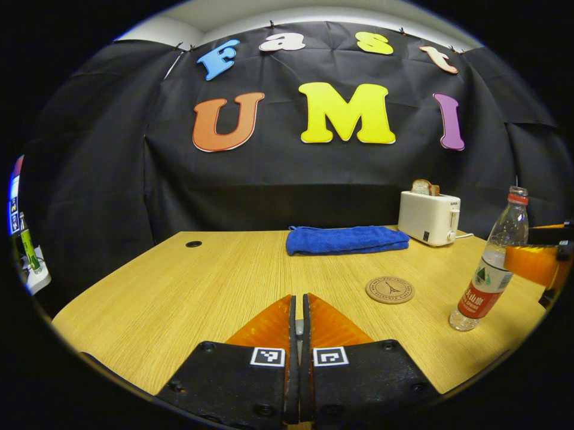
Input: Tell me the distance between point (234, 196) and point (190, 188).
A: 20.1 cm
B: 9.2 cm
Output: A: 20.1 cm
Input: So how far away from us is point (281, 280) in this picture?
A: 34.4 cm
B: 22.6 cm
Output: A: 34.4 cm
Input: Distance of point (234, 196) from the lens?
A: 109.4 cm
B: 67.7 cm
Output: B: 67.7 cm
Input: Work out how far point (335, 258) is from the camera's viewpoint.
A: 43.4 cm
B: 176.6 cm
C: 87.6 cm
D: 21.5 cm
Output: A: 43.4 cm
